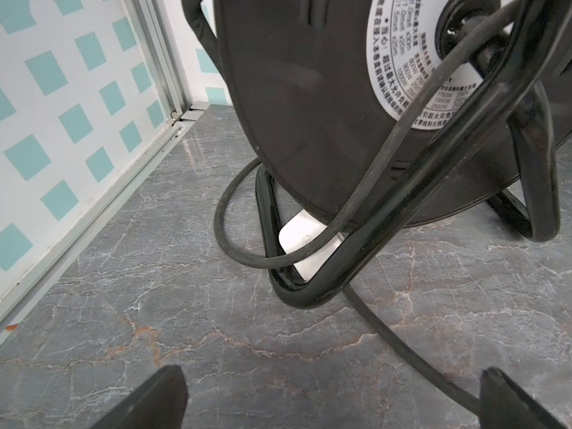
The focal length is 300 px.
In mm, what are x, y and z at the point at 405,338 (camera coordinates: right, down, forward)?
(80, 77, 191)

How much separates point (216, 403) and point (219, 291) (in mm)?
70

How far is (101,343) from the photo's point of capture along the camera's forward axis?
0.703 feet

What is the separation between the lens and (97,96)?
0.38 meters

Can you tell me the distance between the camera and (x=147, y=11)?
1.349ft

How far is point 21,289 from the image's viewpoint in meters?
0.30

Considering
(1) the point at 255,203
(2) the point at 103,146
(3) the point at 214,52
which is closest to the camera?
(3) the point at 214,52

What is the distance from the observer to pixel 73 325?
225 millimetres

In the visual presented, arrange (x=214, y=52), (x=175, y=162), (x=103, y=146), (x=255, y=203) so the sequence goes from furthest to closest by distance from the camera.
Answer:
(x=103, y=146)
(x=175, y=162)
(x=255, y=203)
(x=214, y=52)

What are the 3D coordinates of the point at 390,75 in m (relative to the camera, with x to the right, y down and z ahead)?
(0.052, -0.064, 0.144)

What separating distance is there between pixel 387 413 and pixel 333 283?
75mm

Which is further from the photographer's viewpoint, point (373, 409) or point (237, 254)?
point (237, 254)

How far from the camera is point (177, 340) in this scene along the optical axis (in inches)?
8.23

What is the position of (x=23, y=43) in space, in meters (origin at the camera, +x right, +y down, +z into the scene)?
(-0.228, -0.141, 0.303)

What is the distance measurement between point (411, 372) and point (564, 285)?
0.466 ft

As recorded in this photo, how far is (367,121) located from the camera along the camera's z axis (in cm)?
15.6

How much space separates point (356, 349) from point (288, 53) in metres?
0.16

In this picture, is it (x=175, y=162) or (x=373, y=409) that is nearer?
(x=373, y=409)

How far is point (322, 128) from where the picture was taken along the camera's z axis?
149mm

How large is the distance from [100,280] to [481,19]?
287mm

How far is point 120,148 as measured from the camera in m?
0.41

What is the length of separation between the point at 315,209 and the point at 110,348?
0.16 metres
